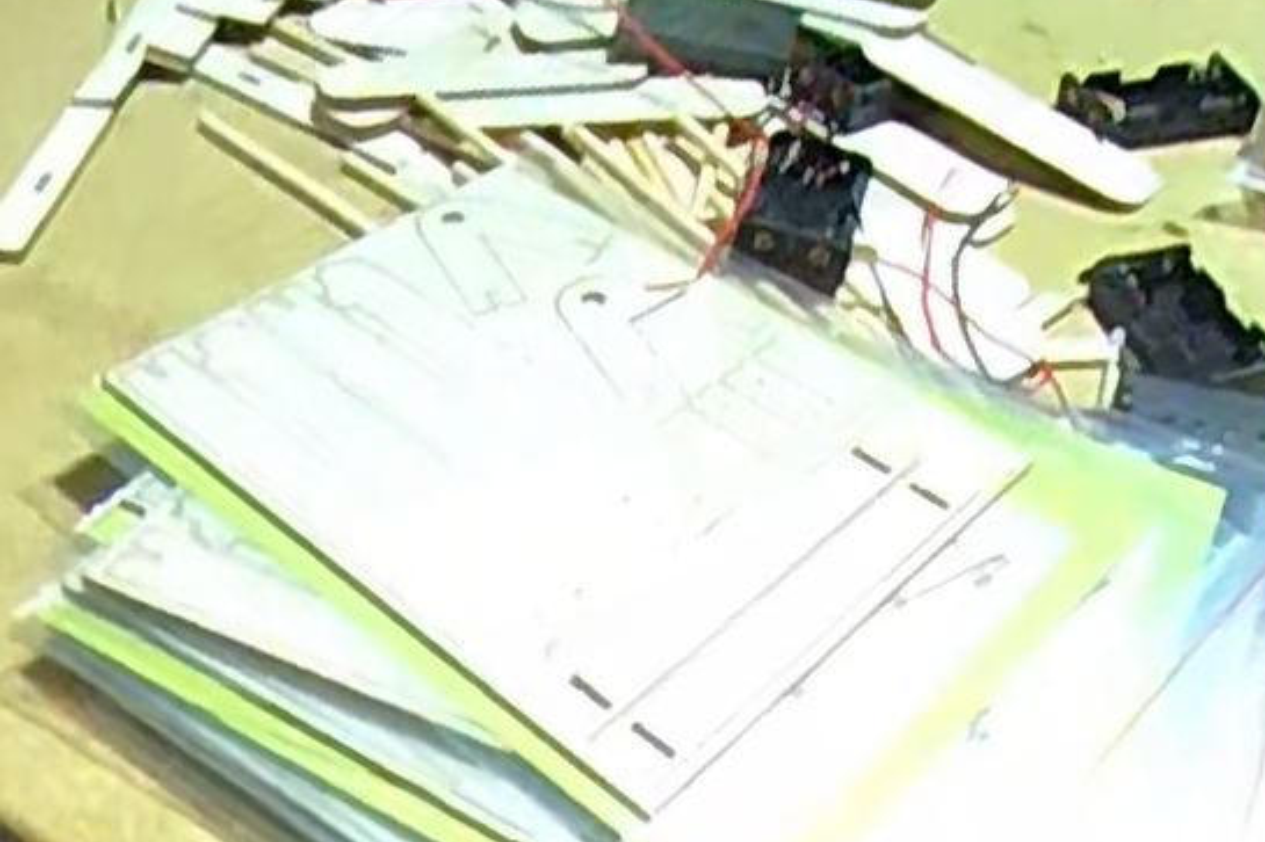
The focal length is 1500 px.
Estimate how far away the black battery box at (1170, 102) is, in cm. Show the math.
Edges: (1059, 112), (1253, 87)
Actual span: about 6.5 cm
Span in the image = sqrt((1253 - 1059)^2 + (112 - 87)^2) = 196 px
Depth = focal length * actual span / span in the image = 1500 * 6.5 / 196 = 49.7 cm
